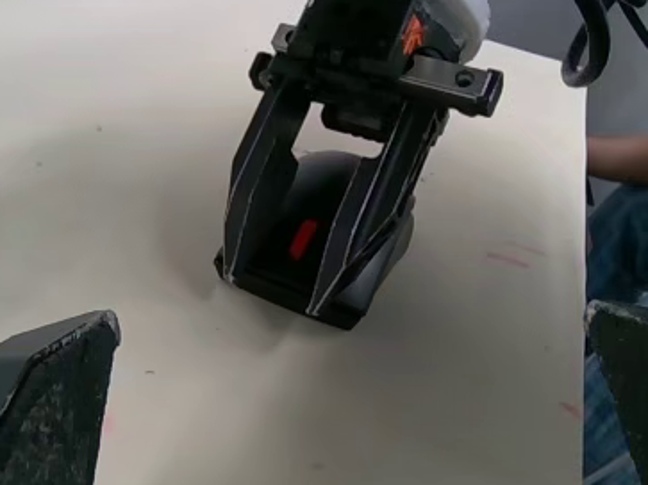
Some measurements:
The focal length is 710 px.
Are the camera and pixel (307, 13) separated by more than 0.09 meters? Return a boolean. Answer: true
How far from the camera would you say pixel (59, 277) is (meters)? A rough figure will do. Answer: approx. 0.23 meters
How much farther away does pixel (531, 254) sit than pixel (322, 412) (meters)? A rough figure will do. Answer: approx. 0.13 meters
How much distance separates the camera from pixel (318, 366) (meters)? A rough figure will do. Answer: approx. 0.22 meters
